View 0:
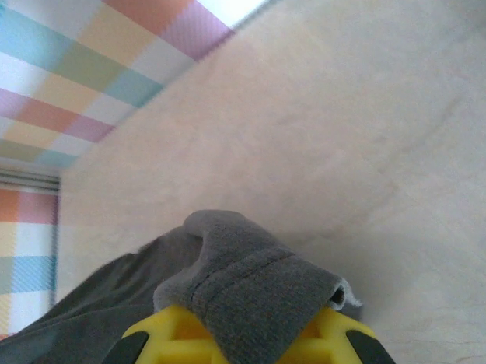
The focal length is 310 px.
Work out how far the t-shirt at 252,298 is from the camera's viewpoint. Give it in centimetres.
8 cm

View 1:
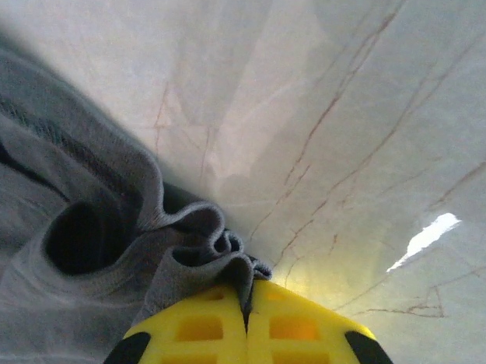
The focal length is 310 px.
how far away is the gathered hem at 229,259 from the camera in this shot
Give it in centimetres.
8 cm

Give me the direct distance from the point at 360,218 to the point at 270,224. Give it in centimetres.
2 cm

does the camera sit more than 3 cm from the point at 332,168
Yep

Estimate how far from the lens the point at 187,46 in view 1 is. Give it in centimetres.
6 cm

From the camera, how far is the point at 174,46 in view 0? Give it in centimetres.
50 cm

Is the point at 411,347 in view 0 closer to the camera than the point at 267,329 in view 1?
Nope

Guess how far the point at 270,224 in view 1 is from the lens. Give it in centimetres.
8 cm

